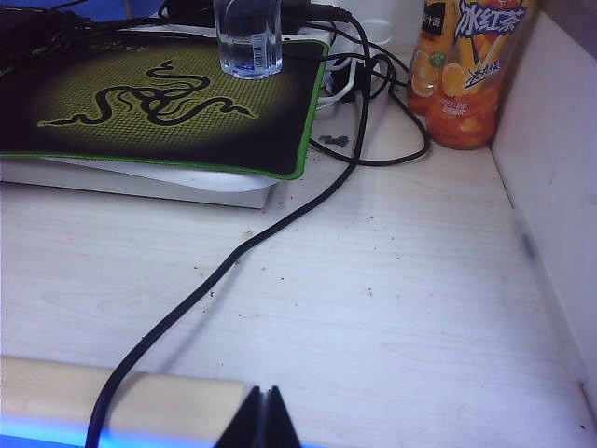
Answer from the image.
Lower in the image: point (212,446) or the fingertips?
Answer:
point (212,446)
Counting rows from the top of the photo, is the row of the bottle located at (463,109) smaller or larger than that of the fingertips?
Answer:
smaller
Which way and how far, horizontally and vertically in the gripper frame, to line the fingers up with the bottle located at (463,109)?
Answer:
right 15.0 centimeters, then down 3.6 centimeters
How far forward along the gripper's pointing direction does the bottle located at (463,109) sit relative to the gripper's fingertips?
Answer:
33.4 centimeters
